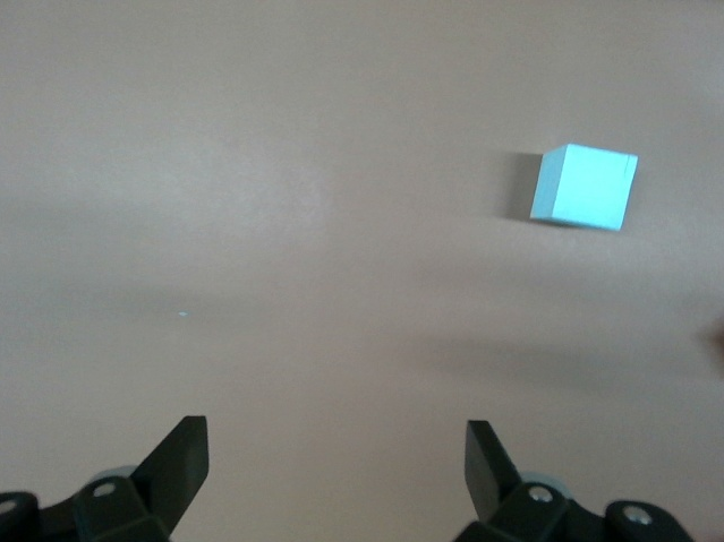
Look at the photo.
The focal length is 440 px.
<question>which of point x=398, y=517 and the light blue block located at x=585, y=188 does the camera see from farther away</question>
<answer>Point x=398, y=517.</answer>
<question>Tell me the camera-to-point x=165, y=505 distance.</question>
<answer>119 mm.</answer>
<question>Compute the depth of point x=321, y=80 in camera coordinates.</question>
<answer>425 mm.</answer>
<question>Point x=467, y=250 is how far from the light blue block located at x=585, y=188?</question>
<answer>118 mm.</answer>
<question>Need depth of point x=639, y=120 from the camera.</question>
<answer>414 mm.</answer>
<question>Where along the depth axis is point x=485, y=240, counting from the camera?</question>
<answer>431 mm.</answer>
